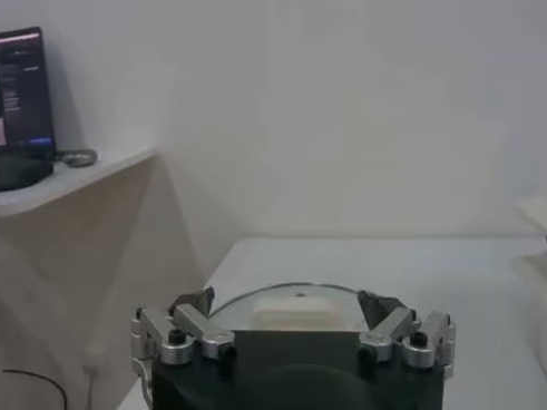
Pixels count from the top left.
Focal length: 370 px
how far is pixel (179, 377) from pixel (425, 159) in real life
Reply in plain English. They're about 60.5 cm apart.
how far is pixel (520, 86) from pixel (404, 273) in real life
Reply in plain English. They're about 34.7 cm apart.
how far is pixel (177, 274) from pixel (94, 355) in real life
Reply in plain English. They're about 40.5 cm apart.
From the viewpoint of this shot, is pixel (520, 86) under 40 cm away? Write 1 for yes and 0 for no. 0
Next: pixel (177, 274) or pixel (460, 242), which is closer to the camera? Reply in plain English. Pretty sure it's pixel (460, 242).
